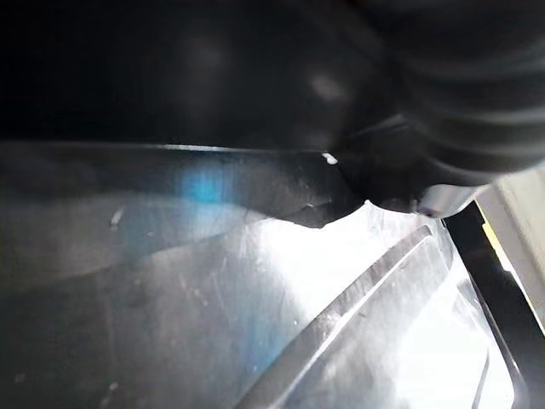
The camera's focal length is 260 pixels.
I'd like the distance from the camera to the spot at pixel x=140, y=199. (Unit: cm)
7.1 cm.
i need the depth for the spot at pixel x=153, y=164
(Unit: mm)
76 mm.
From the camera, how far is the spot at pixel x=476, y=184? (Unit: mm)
91 mm.
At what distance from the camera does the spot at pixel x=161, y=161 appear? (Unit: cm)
7.8 cm.
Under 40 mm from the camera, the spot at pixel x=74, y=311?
No.
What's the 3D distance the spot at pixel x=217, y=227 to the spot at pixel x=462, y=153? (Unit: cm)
8.3 cm.
